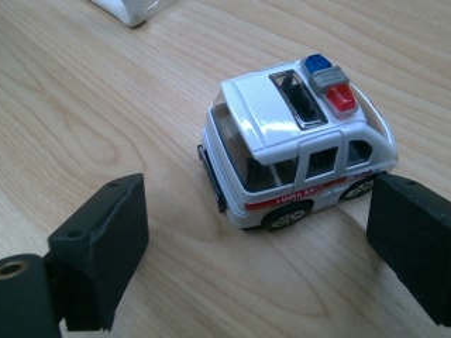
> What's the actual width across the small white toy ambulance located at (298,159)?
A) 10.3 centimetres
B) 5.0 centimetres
B) 5.0 centimetres
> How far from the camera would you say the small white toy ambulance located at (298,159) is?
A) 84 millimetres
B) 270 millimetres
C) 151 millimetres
A) 84 millimetres
